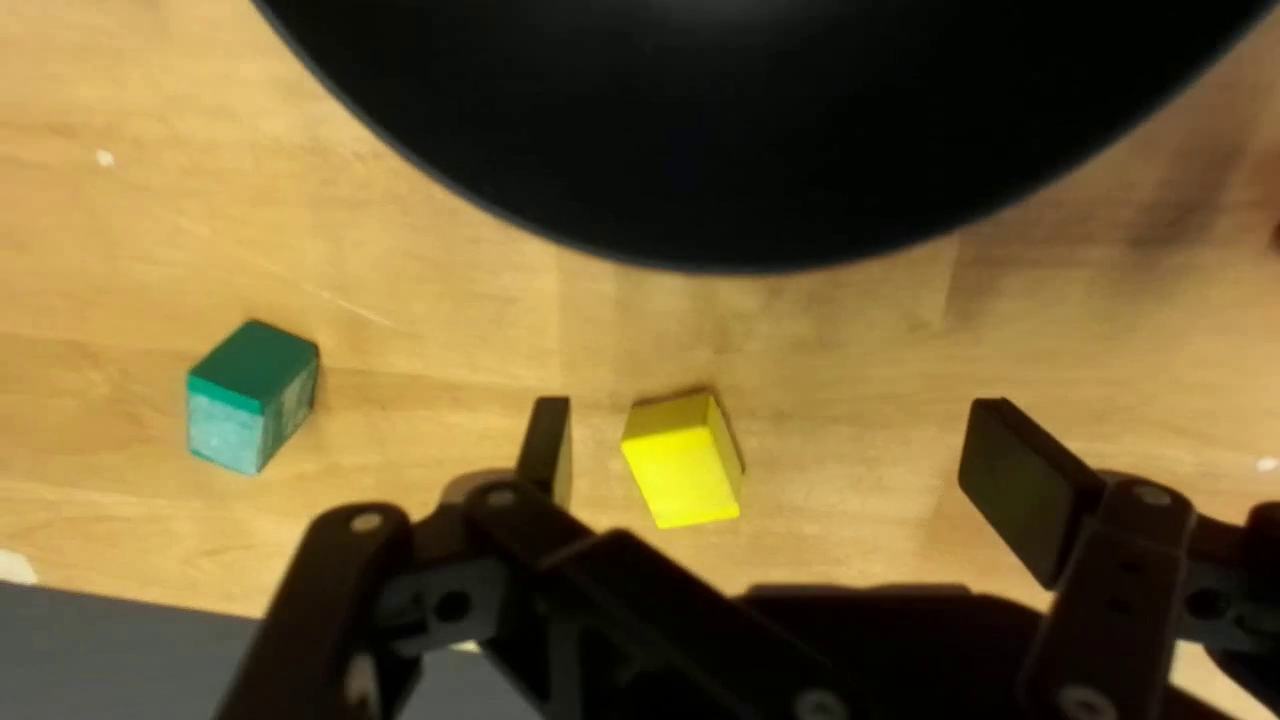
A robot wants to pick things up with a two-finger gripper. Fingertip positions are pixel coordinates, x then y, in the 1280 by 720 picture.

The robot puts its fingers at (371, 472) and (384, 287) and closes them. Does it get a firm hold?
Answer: No

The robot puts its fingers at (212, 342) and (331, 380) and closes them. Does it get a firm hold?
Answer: Yes

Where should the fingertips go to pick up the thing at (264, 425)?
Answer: [[203, 272], [348, 460]]

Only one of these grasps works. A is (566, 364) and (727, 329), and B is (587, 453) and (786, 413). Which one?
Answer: B

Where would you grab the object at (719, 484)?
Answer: [[615, 460], [764, 431]]

